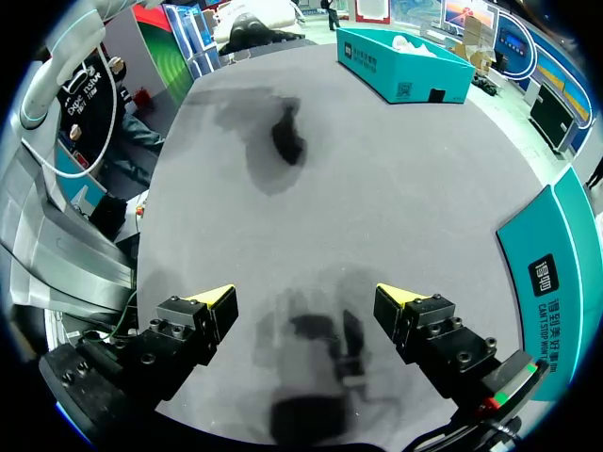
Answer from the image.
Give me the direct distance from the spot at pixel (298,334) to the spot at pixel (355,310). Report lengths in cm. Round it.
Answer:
7 centimeters
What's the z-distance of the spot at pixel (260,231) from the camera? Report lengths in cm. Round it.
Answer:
28 centimeters
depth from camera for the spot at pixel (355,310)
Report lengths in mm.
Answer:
212 millimeters
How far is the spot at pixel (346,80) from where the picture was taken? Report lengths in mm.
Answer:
473 millimeters
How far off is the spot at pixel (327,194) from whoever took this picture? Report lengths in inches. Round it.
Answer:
12 inches
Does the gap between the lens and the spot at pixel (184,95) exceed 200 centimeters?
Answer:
Yes
